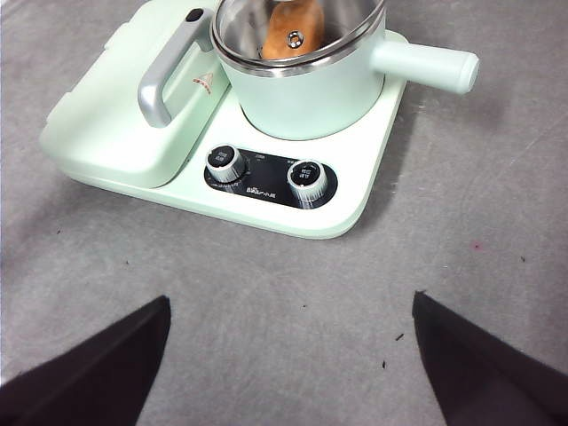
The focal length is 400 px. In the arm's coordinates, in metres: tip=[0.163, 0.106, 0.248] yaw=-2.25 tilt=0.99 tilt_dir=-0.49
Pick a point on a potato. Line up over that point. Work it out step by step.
Potato: pixel (290, 31)
Spot straight below the gripper: (374, 414)
Error right in the picture: about -0.025 m
Error up in the picture: about 0.283 m
Picture right, in the arm's axes = (cos(yaw), sin(yaw)) = (cos(-2.25), sin(-2.25)) = (-0.628, -0.778)
Picture up, in the arm's axes = (-sin(yaw), cos(yaw)) = (0.778, -0.628)
Move = error right * picture right + error up * picture up = -0.025 * (-0.628, -0.778) + 0.283 * (0.778, -0.628) = (0.236, -0.158) m
New position = tip + move = (0.163, 0.106) + (0.236, -0.158) = (0.399, -0.052) m
Length of the move = sqrt(0.236^2 + (-0.158)^2) = 0.284 m
Already lined up (within 0.02 m)? 0.284 >= 0.02, so no
